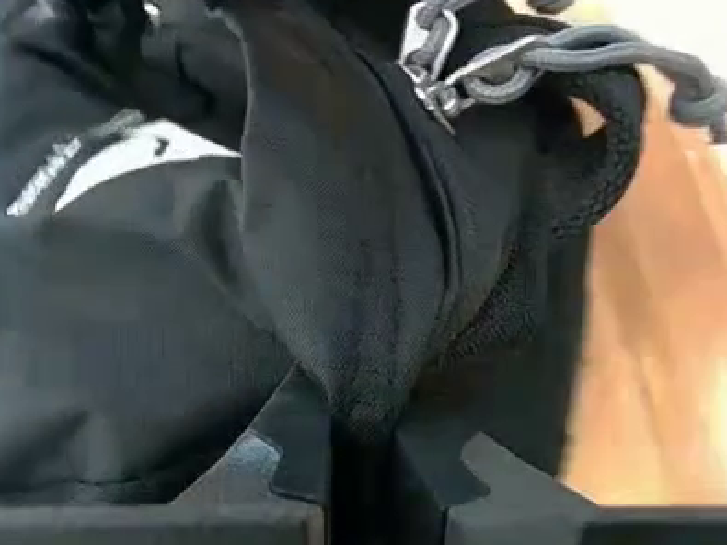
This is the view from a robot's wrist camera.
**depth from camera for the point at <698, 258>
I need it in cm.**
Approximately 19.0 cm.

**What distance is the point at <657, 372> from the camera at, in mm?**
About 187 mm.

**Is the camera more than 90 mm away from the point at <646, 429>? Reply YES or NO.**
YES.

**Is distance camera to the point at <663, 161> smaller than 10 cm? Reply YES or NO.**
NO.

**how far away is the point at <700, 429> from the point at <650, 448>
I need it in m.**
Around 0.014 m.

